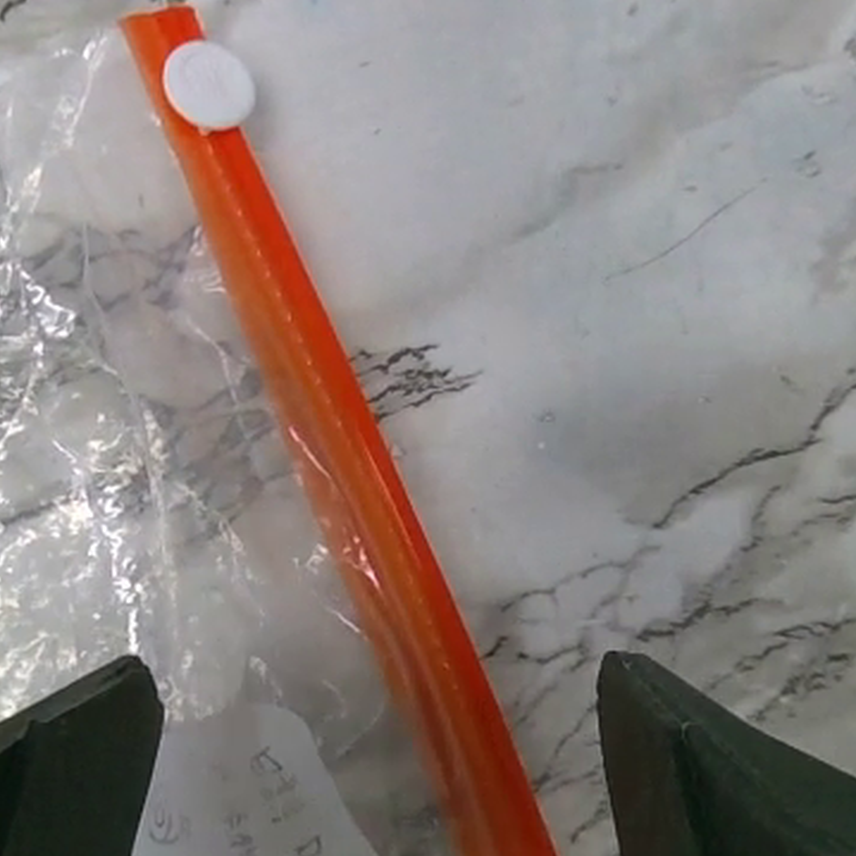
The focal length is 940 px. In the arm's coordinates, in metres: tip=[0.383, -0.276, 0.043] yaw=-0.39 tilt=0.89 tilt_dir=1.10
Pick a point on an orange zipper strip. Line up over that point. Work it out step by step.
Orange zipper strip: pixel (408, 616)
Going straight down, the gripper lands at: (368, 657)
Error right in the image: about 0.008 m
Error up in the image: about 0.008 m
Image right, in the arm's axes = (cos(yaw), sin(yaw)) = (cos(-0.39), sin(-0.39)) = (0.925, -0.380)
Image up, in the arm's axes = (-sin(yaw), cos(yaw)) = (0.380, 0.925)
Move = error right * image right + error up * image up = 0.008 * (0.925, -0.380) + 0.008 * (0.380, 0.925) = (0.010, 0.004) m
New position = tip + move = (0.383, -0.276) + (0.010, 0.004) = (0.393, -0.272) m
Distance to move = sqrt(0.010^2 + 0.004^2) = 0.011 m
Already lined up (within 0.02 m)? 0.011 < 0.02, so yes
